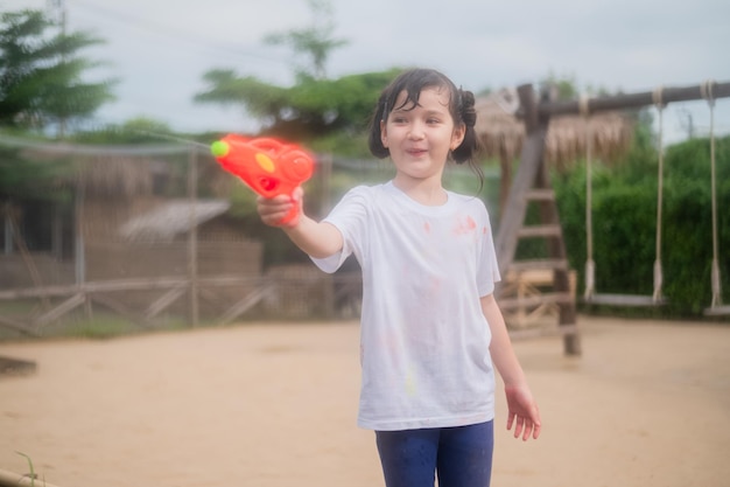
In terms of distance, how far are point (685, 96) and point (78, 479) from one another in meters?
4.70

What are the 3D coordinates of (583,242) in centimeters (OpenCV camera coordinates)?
(314, -2, 1195)

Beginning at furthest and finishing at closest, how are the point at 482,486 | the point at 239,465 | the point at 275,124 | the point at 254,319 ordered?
the point at 275,124 > the point at 254,319 > the point at 239,465 > the point at 482,486

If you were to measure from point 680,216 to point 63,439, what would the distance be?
28.1 ft

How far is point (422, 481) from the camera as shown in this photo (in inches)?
68.8

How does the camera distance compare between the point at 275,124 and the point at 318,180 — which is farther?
the point at 275,124

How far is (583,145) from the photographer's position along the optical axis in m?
9.85

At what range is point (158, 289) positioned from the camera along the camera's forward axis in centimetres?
1031

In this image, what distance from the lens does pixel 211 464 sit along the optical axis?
374 centimetres

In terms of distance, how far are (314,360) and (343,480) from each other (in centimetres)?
411

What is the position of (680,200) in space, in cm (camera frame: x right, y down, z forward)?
(401, -55, 1058)

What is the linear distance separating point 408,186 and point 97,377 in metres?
5.30

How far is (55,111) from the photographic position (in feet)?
24.3

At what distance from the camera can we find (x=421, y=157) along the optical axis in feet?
5.95

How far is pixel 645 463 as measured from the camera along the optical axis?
369 cm

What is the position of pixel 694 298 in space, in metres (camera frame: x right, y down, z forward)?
(4.20, 0.70, 10.60)

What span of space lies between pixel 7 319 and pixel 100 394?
3.66m

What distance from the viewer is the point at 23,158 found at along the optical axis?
394 inches

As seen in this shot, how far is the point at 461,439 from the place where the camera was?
1780 mm

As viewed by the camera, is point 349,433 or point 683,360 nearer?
point 349,433

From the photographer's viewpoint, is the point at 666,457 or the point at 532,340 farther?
the point at 532,340

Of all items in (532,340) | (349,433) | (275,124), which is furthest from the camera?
(275,124)

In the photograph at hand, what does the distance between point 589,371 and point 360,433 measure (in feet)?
9.60
